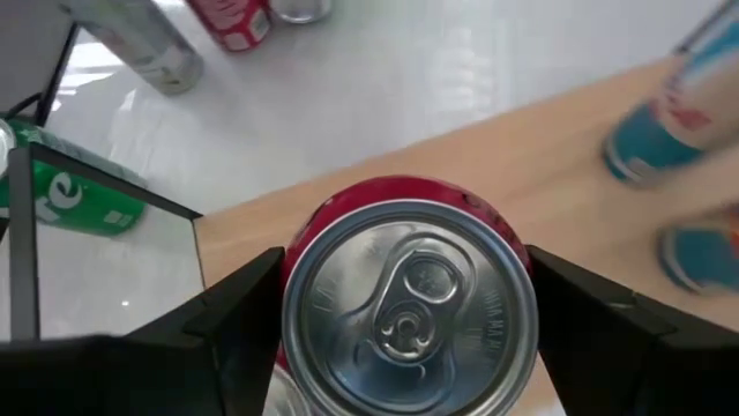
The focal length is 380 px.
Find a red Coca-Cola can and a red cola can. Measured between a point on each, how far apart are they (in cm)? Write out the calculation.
Red Coca-Cola can: at (237, 22), depth ≈ 34.6 cm
Red cola can: at (411, 322), depth ≈ 7.9 cm
Gap across the image ≈ 23.6 cm
Depth gap = 34.6 − 7.9 = 26.7 cm
Distance = √(gap across the image² + depth gap²) = √(23.6² + 26.7²) = 35.6 cm
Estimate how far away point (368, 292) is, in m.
0.080
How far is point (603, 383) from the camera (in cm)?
7.0
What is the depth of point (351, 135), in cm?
34.5
